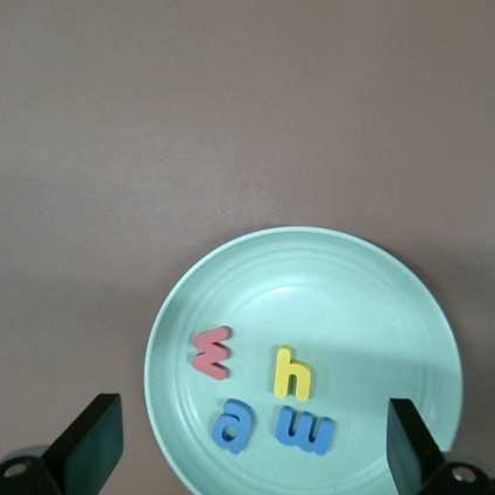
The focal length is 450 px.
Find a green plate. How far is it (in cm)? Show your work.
Position in the image: (318, 291)
Endpoints: (145, 375), (460, 375)
Size in the image = 460 - 145 = 315 px
Physical size ~ 19.8 cm
Depth = focal length * physical size / size in the image = 450 * 19.8 / 315 = 28.3 cm
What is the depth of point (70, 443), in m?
0.117
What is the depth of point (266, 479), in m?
0.306
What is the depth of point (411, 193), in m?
0.296
